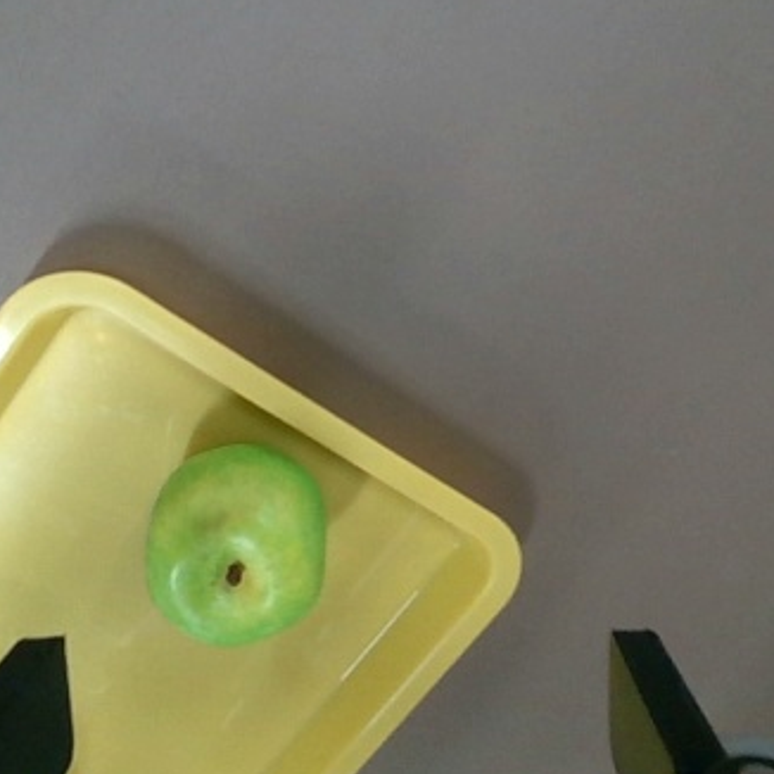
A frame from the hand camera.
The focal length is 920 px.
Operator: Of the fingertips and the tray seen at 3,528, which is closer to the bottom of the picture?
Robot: the fingertips
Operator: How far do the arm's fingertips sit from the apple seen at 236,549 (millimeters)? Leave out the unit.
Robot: 210
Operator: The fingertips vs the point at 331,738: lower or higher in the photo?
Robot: higher
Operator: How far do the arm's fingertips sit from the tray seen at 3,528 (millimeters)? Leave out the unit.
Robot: 309
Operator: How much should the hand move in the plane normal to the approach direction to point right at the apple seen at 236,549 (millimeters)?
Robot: 53 to the left and 55 down
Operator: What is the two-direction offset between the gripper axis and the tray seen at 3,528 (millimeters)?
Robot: 169 to the left and 66 down
